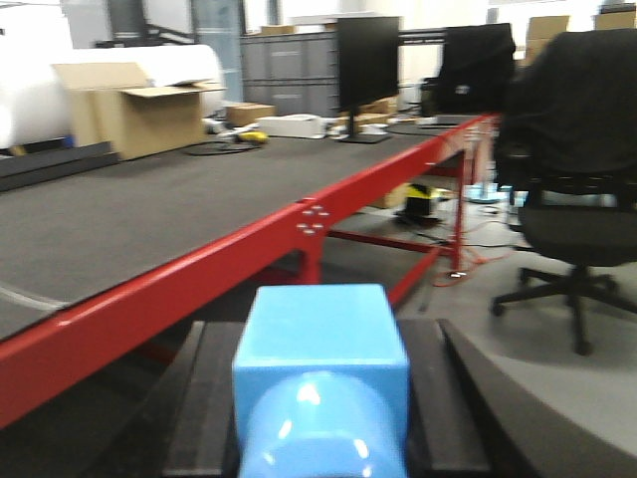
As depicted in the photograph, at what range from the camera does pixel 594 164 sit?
6.526 ft

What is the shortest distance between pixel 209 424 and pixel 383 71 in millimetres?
2056

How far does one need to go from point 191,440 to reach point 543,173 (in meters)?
2.21

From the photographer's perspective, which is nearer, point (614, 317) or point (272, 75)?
point (614, 317)

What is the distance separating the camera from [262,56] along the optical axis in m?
2.57

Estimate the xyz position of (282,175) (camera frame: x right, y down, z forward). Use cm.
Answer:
(-10.2, -13.8, 148.7)

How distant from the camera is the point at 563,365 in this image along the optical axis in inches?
69.54

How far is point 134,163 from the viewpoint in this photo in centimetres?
176.8

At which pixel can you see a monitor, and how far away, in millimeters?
(368, 60), 1900 millimeters

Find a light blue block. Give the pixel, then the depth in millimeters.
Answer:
(323,340), 97 millimeters

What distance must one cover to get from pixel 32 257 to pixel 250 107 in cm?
158.7

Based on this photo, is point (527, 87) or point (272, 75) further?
point (272, 75)

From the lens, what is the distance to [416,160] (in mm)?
1775

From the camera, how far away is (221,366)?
102 millimetres

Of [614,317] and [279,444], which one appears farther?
[614,317]

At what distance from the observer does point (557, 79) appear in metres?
2.02

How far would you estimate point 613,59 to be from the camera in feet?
6.45

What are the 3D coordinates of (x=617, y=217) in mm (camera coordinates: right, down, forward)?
(1096, -22, 1900)

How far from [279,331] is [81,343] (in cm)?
74.2
